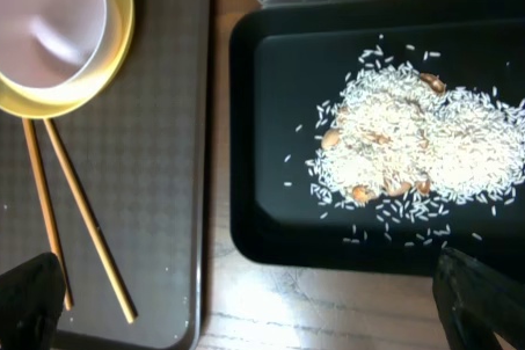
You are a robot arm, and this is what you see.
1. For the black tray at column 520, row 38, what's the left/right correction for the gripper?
0.195 m right
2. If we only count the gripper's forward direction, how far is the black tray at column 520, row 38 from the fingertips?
0.199 m
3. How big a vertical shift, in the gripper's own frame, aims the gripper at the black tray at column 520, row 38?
0.031 m up
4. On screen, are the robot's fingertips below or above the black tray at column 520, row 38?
below
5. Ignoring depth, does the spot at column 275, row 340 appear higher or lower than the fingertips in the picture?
lower
